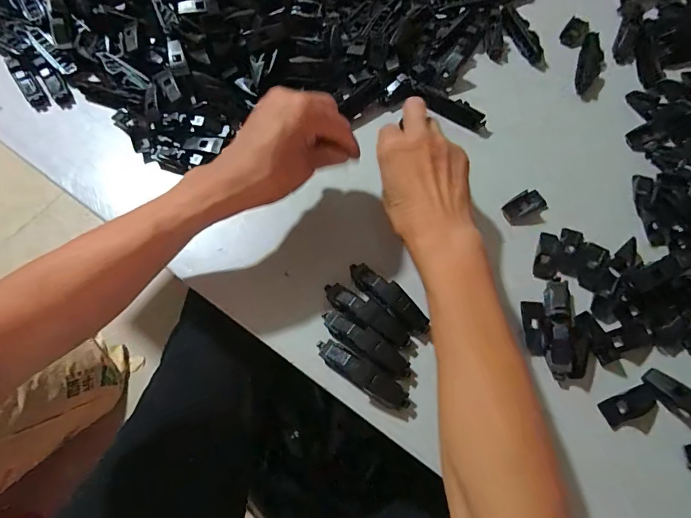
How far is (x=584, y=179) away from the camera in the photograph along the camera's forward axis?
40.5 cm

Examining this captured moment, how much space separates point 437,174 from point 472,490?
0.21 meters

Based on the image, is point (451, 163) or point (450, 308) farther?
point (451, 163)

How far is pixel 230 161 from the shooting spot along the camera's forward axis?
0.30 m

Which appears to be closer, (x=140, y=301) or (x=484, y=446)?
(x=484, y=446)

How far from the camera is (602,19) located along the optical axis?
48.1cm

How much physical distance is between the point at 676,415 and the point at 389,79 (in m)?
0.38

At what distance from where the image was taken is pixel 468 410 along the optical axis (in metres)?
0.26

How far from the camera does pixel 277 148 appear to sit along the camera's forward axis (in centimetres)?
29.7

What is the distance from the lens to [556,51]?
0.47 m

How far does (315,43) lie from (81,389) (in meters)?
0.72

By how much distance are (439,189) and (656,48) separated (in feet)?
1.14

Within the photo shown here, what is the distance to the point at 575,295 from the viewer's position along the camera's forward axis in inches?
14.18

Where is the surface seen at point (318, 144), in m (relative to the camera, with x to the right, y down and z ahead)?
(-0.021, -0.087, 0.324)

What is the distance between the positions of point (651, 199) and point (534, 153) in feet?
0.36

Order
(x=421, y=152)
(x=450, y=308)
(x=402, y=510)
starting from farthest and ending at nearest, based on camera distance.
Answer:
(x=402, y=510)
(x=421, y=152)
(x=450, y=308)

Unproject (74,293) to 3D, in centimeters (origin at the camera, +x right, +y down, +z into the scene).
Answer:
(-18.6, 2.4, 29.3)

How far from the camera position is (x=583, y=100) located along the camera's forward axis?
44.2 centimetres

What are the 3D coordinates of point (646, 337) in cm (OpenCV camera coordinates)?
(24.4, 6.4, 34.6)

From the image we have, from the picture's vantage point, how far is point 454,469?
0.25 metres

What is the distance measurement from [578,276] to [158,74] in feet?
1.46

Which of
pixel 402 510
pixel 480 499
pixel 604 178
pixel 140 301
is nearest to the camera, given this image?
pixel 480 499

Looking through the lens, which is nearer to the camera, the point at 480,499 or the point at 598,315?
the point at 480,499
